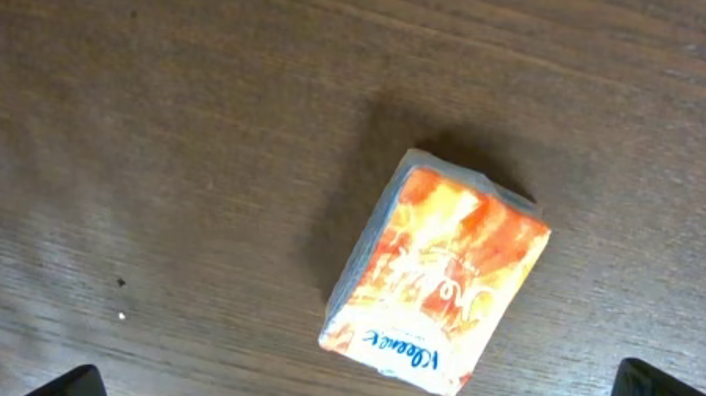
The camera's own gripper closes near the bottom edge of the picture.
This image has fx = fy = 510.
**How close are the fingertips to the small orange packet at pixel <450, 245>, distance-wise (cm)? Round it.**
8 centimetres

